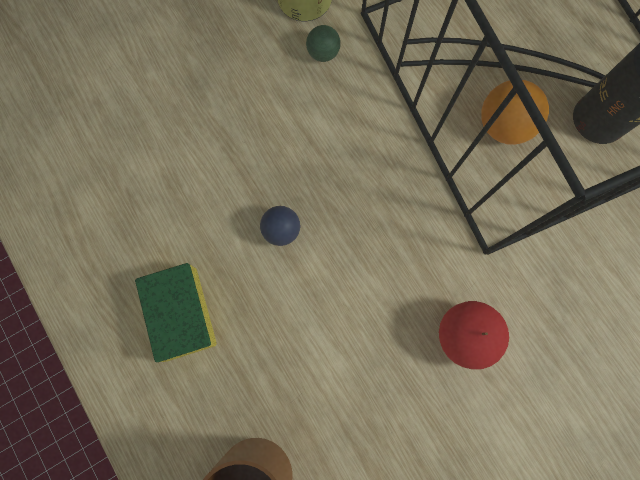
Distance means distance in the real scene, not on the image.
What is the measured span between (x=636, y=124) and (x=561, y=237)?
13.7 cm

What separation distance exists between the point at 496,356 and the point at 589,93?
1.004 ft

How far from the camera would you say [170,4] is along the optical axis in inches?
24.42

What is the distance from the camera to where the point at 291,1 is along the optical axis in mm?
581

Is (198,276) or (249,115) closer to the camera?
(198,276)

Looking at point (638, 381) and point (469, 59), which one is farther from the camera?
point (469, 59)

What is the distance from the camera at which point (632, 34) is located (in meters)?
0.612

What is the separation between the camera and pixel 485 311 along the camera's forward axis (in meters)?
0.488

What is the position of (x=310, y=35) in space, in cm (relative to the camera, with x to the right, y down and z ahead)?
(-1.1, -23.1, 57.4)

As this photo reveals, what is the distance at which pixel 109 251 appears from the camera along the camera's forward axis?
1.824ft

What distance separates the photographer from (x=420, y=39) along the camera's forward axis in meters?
0.604

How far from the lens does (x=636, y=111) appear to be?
1.642ft

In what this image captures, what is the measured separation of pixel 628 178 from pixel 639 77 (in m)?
0.177

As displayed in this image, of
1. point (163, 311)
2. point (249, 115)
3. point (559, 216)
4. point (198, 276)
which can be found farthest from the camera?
point (249, 115)

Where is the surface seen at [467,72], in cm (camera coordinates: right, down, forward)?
(12.4, -14.1, 42.8)

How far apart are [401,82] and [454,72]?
6.7 cm

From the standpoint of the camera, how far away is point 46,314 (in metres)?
0.542
